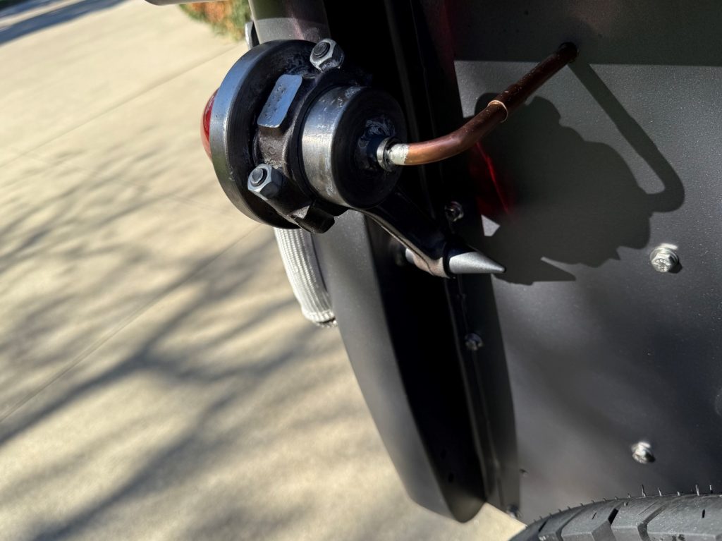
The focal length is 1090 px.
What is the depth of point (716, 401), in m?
0.534
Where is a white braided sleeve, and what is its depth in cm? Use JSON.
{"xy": [305, 275], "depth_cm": 62.2}
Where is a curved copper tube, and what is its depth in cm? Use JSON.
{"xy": [484, 117], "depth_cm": 45.9}
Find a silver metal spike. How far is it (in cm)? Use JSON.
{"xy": [473, 264], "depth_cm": 53.8}
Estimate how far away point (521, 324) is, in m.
0.594
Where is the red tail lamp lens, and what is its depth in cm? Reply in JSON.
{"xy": [207, 124], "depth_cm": 60.9}
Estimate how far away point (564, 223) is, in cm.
53.3
